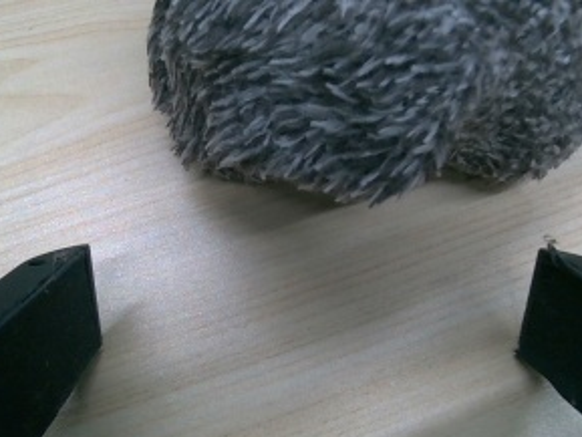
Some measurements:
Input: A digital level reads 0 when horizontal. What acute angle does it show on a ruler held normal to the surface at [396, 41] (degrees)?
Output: about 57°
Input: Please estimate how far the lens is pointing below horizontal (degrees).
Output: about 60°
